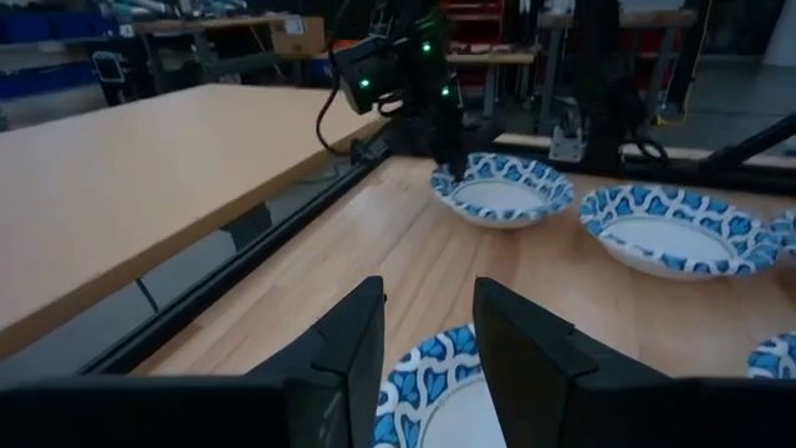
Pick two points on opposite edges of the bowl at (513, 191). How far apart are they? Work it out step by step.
Real size ≈ 18.1 cm
Edge pixels: (430, 183), (572, 199)
Size in pixels = sqrt((572 - 430)^2 + (199 - 183)^2) = 143 px
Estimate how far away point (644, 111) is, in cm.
59.5
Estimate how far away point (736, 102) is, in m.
3.387
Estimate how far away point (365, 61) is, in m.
0.447
